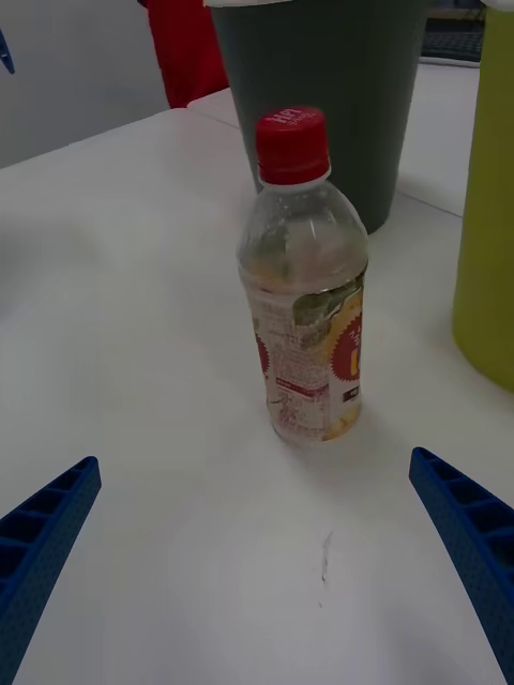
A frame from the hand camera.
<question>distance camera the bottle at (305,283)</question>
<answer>0.201 meters</answer>
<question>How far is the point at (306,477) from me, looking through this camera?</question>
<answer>0.287 meters</answer>
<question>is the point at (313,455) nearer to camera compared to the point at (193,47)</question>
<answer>yes</answer>
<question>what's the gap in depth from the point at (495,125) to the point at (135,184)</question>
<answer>0.439 meters</answer>
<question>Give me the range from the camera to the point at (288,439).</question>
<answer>0.302 meters</answer>
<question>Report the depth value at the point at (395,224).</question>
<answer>0.490 meters</answer>
